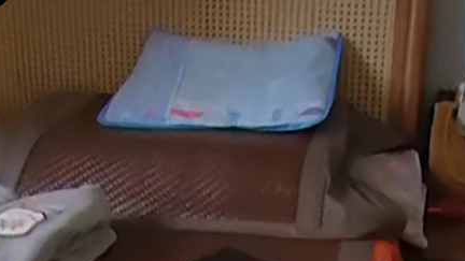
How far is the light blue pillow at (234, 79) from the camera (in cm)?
109.1
